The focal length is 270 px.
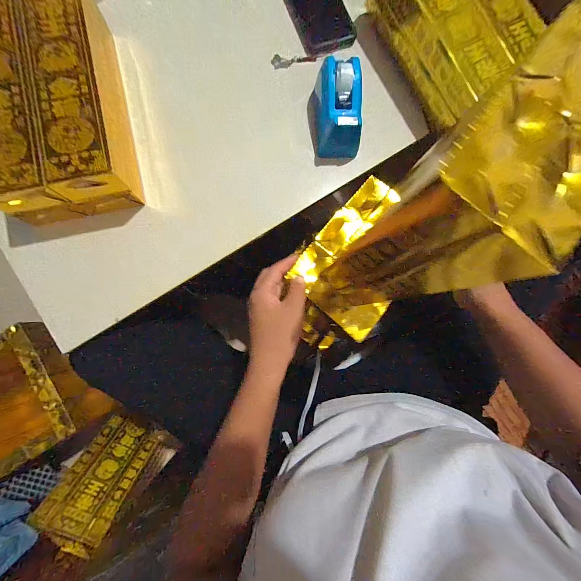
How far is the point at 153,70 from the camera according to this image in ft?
1.242

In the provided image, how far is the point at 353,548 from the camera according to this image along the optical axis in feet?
0.589

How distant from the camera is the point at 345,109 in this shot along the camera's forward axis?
0.344m

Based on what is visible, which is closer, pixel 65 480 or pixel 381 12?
pixel 381 12

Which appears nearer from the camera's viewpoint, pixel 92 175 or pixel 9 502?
pixel 92 175

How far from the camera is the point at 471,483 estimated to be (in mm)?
204

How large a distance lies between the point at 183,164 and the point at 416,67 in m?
0.350

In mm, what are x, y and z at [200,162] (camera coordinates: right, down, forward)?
(-126, -179, 373)

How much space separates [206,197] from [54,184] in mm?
160

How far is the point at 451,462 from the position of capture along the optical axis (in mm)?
216

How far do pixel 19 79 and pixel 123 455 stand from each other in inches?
27.04

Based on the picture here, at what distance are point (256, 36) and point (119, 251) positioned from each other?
0.368 meters

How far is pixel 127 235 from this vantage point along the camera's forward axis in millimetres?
348

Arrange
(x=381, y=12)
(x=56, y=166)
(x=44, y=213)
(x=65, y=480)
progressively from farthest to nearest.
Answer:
1. (x=65, y=480)
2. (x=381, y=12)
3. (x=44, y=213)
4. (x=56, y=166)

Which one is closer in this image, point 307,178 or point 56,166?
point 56,166

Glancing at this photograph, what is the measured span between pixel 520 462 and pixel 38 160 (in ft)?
1.737

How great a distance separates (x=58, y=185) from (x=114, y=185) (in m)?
0.049

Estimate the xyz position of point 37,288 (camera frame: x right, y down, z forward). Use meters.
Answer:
(-0.309, -0.002, 0.325)

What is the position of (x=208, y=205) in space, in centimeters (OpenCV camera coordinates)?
(-11.4, -11.8, 36.9)

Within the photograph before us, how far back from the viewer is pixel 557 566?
154 mm

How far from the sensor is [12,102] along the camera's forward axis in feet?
0.922

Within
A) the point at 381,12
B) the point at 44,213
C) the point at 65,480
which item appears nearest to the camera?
the point at 44,213

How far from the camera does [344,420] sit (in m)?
0.320
